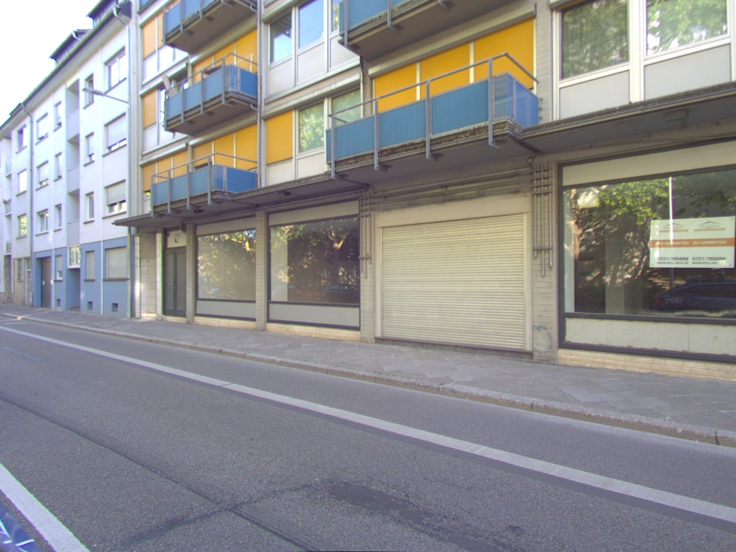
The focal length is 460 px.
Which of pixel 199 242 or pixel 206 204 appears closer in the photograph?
pixel 206 204

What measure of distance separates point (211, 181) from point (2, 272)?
31.6 m

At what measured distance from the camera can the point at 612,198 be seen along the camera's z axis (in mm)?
8990

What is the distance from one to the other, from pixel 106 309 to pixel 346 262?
1109cm

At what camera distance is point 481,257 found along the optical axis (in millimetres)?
8869

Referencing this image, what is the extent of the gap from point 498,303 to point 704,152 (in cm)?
376

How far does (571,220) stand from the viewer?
827 centimetres

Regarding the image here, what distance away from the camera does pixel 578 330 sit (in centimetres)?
776

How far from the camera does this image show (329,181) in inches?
399

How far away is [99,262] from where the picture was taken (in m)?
20.9

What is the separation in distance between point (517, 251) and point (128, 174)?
16.1 metres

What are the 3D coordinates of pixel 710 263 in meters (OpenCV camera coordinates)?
(4.84, -0.17, 6.70)

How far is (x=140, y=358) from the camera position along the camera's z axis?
966cm

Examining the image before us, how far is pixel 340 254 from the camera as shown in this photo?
21284 mm

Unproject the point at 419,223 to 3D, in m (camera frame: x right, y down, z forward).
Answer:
(1.08, -1.08, 9.76)

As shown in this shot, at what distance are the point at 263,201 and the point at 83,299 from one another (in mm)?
15232

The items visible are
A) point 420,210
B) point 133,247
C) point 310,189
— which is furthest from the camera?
point 133,247

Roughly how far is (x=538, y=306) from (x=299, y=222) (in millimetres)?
6589

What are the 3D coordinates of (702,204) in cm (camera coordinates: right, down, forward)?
(865, -179, 1221)

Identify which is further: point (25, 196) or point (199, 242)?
point (25, 196)

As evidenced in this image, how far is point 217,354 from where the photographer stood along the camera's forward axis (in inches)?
408

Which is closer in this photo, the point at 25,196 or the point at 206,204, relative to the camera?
the point at 206,204

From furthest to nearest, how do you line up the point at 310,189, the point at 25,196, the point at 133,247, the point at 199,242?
1. the point at 25,196
2. the point at 133,247
3. the point at 199,242
4. the point at 310,189
